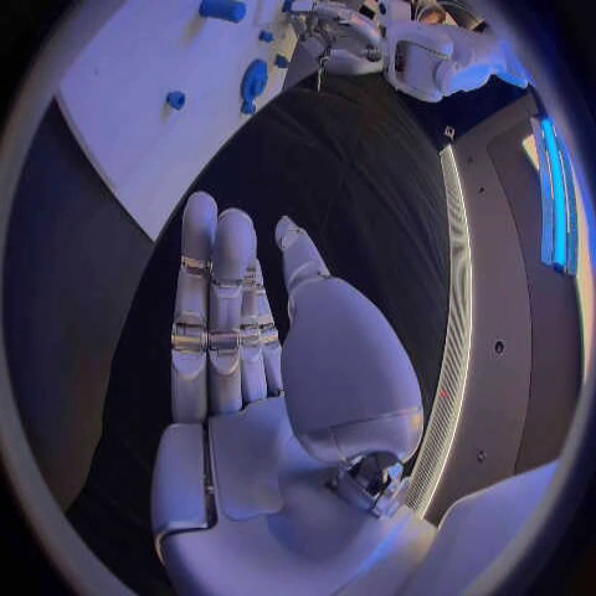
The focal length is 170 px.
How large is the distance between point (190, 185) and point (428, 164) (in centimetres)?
220.1

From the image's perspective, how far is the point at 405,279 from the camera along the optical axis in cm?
84.3

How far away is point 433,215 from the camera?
1104 millimetres

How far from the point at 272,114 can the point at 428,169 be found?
5.535ft

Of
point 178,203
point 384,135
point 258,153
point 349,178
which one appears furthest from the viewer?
point 384,135

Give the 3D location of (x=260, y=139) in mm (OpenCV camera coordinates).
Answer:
(-145, -548, 597)

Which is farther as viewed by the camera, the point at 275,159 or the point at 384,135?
the point at 384,135

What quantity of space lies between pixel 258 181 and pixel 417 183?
133.8cm

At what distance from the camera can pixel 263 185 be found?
0.59 meters

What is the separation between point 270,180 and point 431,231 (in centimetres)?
128.5

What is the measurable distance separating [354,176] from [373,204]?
0.15 m

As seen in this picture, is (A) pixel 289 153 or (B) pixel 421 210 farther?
(B) pixel 421 210

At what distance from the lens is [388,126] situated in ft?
3.39

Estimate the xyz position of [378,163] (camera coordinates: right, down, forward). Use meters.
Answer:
(0.546, -0.697, 0.873)

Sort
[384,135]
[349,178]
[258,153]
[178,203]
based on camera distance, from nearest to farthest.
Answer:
[178,203] → [258,153] → [349,178] → [384,135]

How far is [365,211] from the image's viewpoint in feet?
2.53

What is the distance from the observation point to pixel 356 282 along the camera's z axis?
71.1 centimetres

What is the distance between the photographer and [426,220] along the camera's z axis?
1029 mm

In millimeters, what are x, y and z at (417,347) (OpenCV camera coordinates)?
(768, 245, 854)

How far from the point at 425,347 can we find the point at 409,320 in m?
0.26

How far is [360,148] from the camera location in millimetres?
826

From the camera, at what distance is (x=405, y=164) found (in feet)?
3.35

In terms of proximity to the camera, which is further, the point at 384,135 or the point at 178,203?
the point at 384,135
